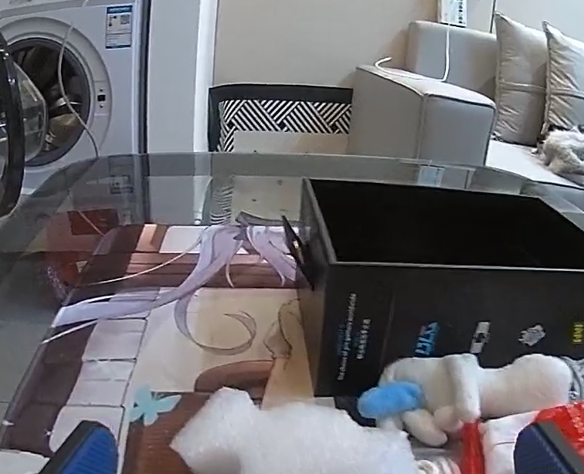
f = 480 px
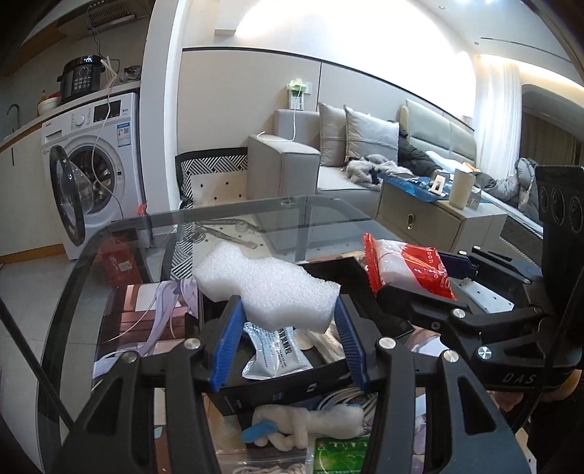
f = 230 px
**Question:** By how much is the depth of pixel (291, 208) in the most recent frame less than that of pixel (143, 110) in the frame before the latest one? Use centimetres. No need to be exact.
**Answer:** 60 cm

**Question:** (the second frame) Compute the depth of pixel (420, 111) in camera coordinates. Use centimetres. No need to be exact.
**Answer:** 165 cm

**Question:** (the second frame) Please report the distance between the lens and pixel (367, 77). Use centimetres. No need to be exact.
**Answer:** 147 cm

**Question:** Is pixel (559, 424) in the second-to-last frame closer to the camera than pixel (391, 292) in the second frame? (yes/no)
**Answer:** No

